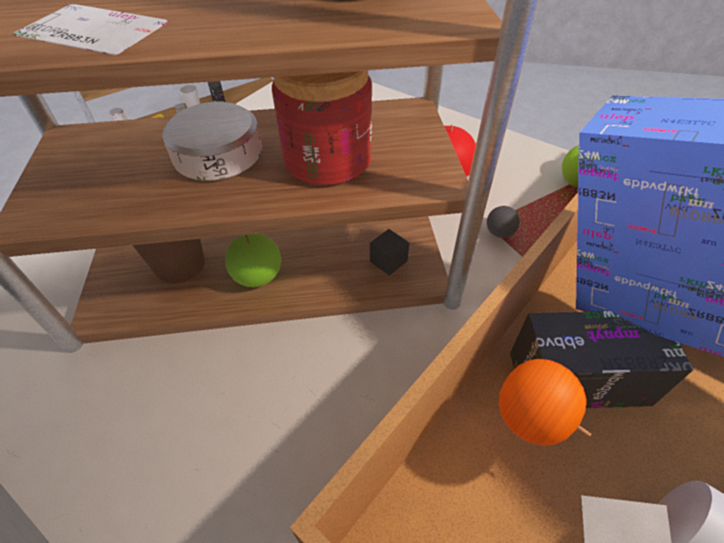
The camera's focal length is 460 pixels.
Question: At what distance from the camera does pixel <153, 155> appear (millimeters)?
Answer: about 449mm

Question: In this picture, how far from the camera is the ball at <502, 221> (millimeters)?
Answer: about 554mm

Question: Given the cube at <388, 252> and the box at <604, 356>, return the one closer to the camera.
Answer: the box

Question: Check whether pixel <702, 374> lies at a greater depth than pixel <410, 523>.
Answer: yes

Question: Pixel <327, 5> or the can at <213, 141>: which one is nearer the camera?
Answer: pixel <327, 5>

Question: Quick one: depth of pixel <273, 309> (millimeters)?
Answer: about 497mm

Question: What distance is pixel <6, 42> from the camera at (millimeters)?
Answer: about 300mm

